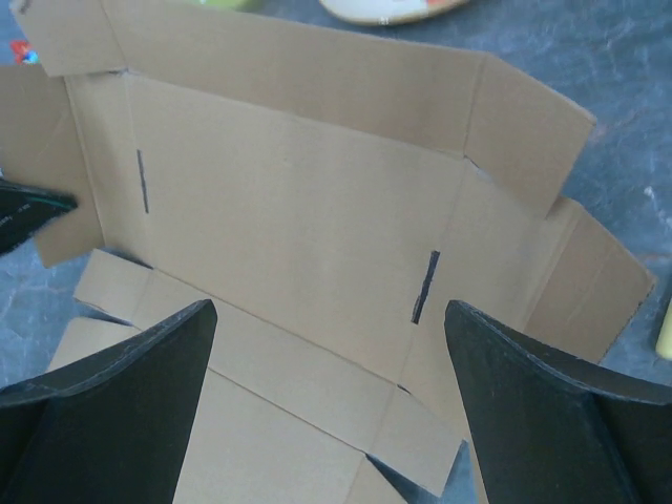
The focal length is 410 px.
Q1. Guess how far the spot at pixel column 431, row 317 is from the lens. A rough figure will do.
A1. 27 cm

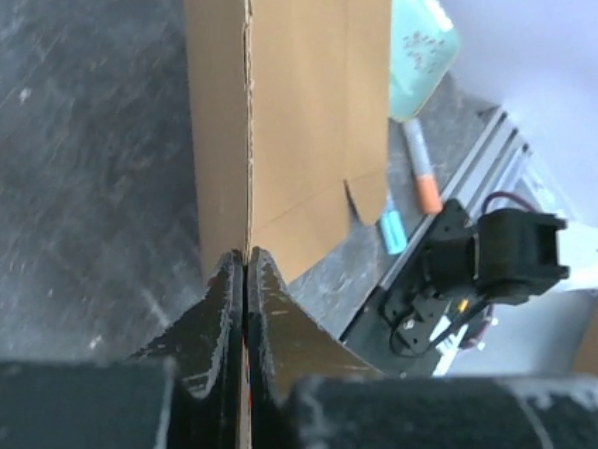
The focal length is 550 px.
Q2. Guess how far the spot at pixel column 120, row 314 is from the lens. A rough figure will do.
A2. 43 cm

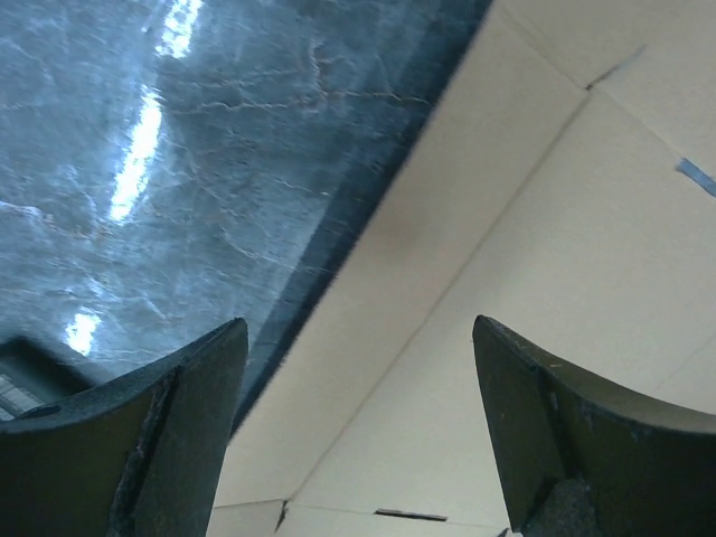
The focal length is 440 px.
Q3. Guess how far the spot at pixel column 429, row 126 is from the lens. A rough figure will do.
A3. 15 cm

